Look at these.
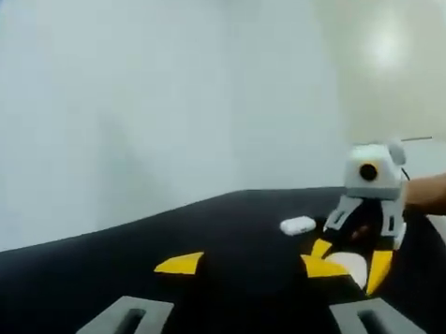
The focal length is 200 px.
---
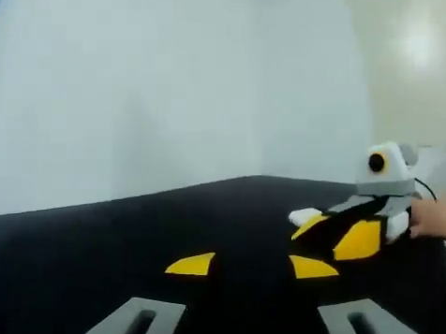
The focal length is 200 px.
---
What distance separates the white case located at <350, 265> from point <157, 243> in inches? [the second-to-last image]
approximately 12.5 inches
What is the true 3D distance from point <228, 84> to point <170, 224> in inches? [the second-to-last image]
approximately 26.7 inches
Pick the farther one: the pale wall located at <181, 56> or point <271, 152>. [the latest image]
point <271, 152>
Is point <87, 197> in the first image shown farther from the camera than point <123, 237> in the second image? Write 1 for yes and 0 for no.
1
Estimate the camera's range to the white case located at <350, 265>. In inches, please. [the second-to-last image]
approximately 5.5 inches
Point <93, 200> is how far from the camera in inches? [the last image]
approximately 18.4 inches
